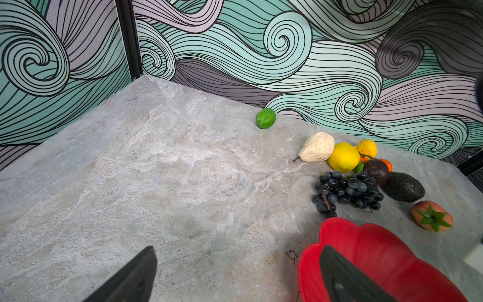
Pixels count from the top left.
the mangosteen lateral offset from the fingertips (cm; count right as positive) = 32.6
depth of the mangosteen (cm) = 39.9
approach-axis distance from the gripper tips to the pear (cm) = 31.9
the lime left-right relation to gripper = right
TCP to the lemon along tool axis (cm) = 30.9
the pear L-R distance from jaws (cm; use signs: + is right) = 19.6
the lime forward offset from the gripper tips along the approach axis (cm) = 40.5
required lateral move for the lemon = right
